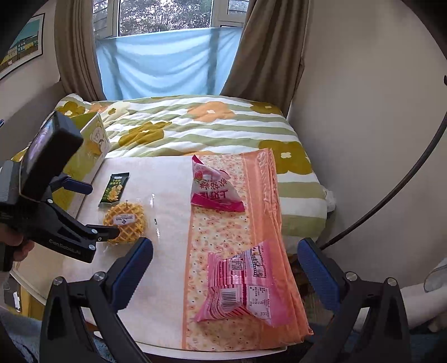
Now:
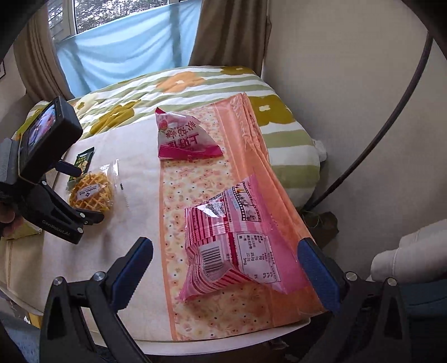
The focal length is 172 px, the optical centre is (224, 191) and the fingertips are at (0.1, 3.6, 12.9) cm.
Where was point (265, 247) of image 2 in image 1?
[265, 296]
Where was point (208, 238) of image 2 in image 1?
[228, 285]
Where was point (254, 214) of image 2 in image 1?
[262, 272]
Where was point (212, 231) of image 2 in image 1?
[232, 280]
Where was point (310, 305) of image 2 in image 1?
[288, 337]
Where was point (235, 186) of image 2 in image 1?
[252, 249]
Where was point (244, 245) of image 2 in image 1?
[252, 293]
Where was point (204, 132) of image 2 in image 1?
[232, 188]
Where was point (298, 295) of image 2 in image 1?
[281, 330]
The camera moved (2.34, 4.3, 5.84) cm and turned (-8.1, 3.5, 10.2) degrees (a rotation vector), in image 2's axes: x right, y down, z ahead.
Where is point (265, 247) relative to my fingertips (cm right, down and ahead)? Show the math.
In image 1: (265, 296)
Lens distortion: too large to triangulate
Depth by eye ≈ 12.0 cm
Right of the camera ≈ 3.1 cm
Down from the camera ≈ 4.2 cm
From the fingertips = (right, down, depth) − fingertips = (3.1, 4.2, 12.0) − (0.1, 3.6, 12.9) = (3.0, 0.6, -0.9) cm
Between the fingers? maybe
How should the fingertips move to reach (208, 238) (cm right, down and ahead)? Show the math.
In image 1: (228, 285)
Lens distortion: too large to triangulate
Depth by eye ≈ 12.6 cm
Right of the camera ≈ -1.2 cm
Down from the camera ≈ 3.6 cm
From the fingertips = (right, down, depth) − fingertips = (-1.2, 3.6, 12.6) − (0.1, 3.6, 12.9) = (-1.3, 0.0, -0.3) cm
Between the fingers? yes
